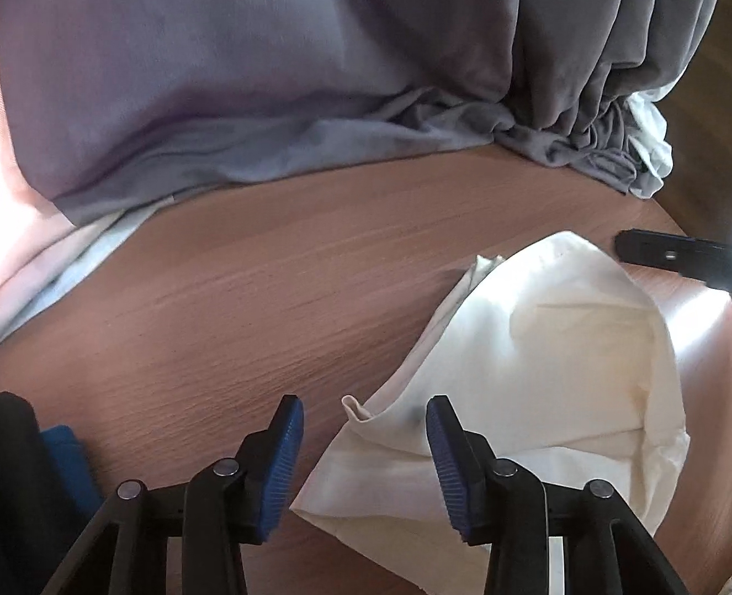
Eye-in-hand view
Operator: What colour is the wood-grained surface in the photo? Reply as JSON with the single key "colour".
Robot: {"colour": "brown"}
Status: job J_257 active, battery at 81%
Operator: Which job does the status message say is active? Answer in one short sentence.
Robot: The active job is J_257.
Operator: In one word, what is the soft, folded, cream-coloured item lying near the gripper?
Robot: Cloth
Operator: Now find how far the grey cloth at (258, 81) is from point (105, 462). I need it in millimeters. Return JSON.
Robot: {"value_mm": 276}
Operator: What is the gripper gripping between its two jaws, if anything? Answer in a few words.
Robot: Nothing, the jaws are open
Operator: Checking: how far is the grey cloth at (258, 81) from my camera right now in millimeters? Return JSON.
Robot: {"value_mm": 204}
